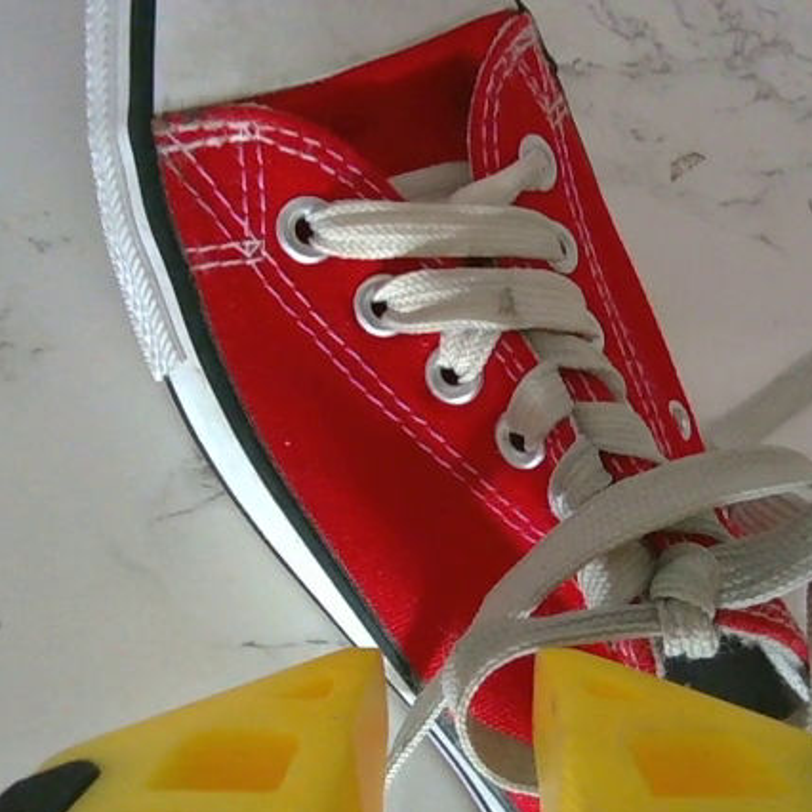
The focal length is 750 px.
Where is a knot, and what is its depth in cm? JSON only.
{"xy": [681, 586], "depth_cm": 9.4}
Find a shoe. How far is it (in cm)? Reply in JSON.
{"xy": [393, 315], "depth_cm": 11.9}
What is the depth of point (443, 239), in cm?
11.7
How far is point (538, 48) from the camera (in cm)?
13.4
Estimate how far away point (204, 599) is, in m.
0.138
